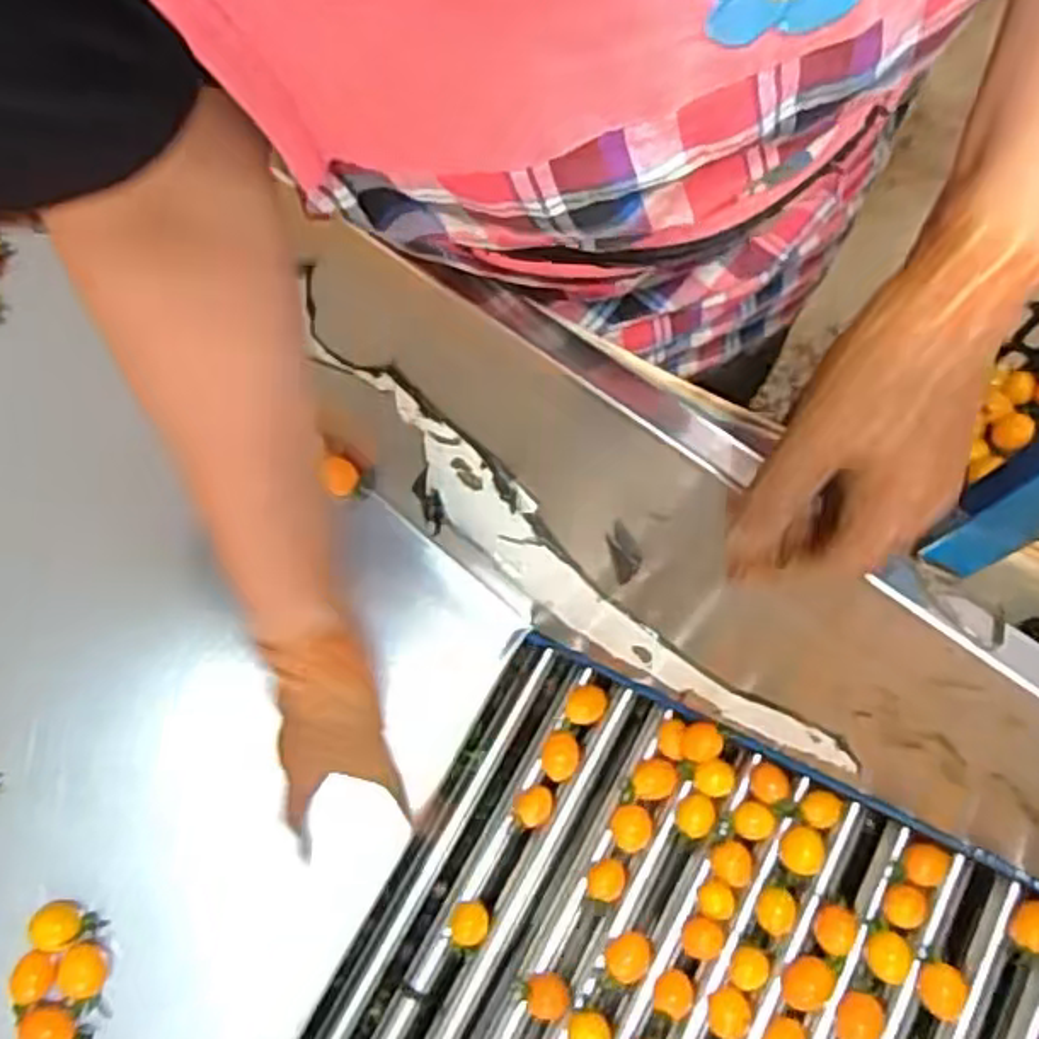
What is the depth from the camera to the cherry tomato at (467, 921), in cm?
61.3
